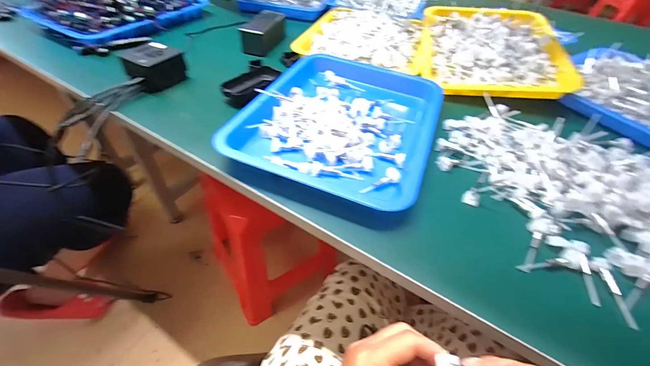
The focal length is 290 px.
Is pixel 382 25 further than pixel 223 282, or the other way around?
pixel 223 282

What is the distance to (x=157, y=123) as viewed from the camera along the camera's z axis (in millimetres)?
495

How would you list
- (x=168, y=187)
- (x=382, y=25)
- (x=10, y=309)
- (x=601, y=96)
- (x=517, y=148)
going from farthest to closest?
1. (x=168, y=187)
2. (x=10, y=309)
3. (x=382, y=25)
4. (x=601, y=96)
5. (x=517, y=148)

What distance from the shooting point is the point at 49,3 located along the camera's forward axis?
1.990 feet

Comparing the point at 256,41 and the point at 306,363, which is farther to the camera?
the point at 256,41

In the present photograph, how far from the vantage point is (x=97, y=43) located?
58.6 centimetres

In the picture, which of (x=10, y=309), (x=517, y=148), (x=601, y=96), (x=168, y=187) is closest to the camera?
(x=517, y=148)

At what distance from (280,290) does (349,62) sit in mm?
683

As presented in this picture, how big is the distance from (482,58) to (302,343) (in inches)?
23.18

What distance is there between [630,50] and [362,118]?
2.113 feet

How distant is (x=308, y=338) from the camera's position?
1.494ft

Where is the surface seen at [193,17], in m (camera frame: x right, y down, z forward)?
(-0.335, -0.422, 0.742)

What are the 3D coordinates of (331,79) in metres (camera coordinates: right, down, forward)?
(0.012, -0.192, 0.542)

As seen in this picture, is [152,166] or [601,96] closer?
[601,96]

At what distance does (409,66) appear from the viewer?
57.5cm

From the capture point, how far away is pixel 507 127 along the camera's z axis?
457 millimetres

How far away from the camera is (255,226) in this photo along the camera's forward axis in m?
0.683

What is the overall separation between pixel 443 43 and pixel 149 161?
99.6cm

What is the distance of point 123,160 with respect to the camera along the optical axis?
4.157 ft

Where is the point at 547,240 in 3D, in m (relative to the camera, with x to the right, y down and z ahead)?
(0.249, 0.065, 0.327)

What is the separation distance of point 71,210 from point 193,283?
59.1 cm

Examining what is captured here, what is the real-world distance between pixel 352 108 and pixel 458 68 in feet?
0.806

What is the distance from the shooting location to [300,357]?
1.407ft
